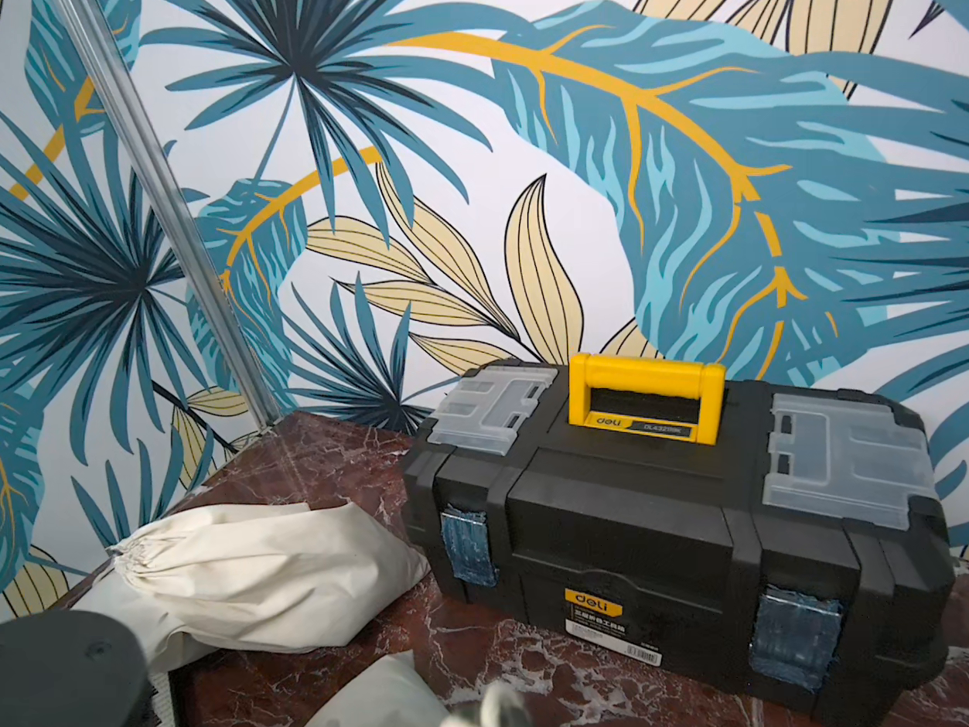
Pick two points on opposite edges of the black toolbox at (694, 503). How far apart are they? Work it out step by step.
Real size ≈ 24.1 cm
Edges: (641, 660), (736, 381)
Size in the image = √((736 − 641)² + (660 − 381)²) = 295 px
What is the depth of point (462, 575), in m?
0.492
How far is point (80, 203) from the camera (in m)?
0.681
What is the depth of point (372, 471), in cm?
76.4
